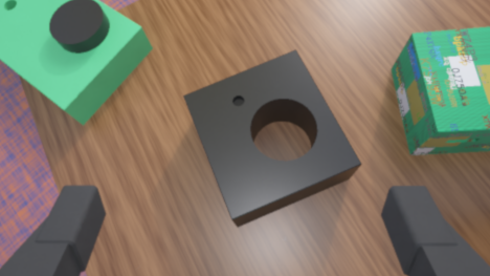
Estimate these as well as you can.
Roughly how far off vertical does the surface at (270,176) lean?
around 90°
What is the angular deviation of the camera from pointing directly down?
around 20°
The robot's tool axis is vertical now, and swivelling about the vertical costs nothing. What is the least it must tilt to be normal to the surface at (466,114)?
around 0°
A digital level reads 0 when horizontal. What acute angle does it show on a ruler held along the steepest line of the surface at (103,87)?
around 90°
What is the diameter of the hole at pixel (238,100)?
around 0.007 m
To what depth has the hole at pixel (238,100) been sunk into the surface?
around 0.005 m
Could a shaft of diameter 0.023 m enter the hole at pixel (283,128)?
yes
